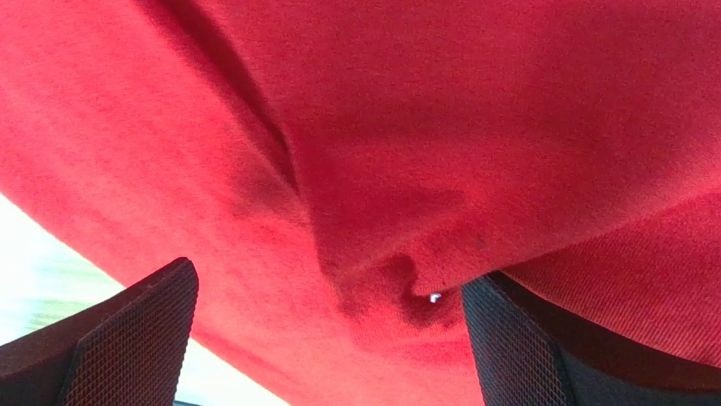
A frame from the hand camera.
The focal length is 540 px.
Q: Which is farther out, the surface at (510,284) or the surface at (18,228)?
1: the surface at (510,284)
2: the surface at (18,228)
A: 2
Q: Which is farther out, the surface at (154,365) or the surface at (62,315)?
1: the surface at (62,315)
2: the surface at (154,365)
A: 1
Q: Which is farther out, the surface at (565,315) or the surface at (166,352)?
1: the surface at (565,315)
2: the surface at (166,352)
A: 2
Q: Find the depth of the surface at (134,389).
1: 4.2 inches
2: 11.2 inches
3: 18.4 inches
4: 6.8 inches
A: 1
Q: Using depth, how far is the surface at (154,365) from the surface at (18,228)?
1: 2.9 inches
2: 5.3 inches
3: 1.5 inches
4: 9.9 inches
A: 2
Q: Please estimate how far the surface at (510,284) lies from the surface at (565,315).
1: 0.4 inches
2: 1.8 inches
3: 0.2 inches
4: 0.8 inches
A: 4
